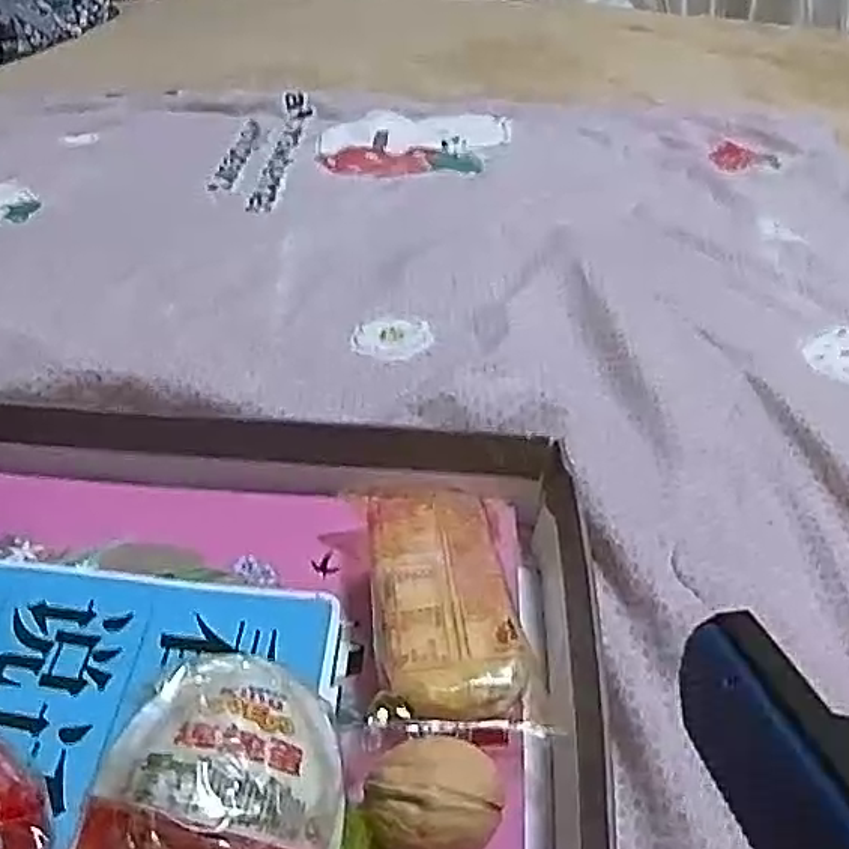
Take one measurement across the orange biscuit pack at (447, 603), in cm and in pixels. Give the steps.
Physical size ≈ 4.0 cm
Opposite edges: (371, 610), (511, 599)
Apparent size = √((511 − 371)² + (610 − 599)²) = 140 px
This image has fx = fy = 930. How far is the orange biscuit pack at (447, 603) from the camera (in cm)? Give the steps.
Distance = focal length × physical size ÷ apparent size = 930 × 4.0 ÷ 140 = 26.6 cm
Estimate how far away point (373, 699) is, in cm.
25.7
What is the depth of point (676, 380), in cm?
37.7
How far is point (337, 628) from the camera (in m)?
0.281
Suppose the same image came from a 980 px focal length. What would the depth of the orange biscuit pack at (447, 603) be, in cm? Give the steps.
Distance = focal length × physical size ÷ apparent size = 980 × 4.0 ÷ 140 = 28.0 cm
